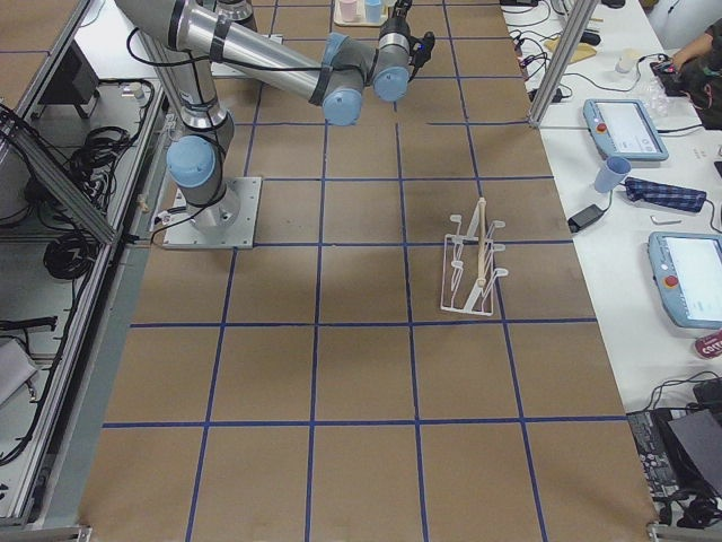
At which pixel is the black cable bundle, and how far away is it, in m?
(91, 165), 2.157 m
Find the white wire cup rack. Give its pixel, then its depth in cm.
(467, 258), 115.2 cm
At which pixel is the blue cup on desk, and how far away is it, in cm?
(614, 169), 130.6 cm
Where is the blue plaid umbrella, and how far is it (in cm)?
(678, 199), 130.8 cm
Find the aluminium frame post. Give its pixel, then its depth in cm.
(579, 24), 110.1 cm
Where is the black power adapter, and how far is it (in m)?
(590, 215), 1.293 m
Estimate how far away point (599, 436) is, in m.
0.927
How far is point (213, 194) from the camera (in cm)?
110.4
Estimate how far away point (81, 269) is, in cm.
187.2
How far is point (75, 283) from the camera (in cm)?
185.5
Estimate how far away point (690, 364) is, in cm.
108.0
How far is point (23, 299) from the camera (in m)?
1.822
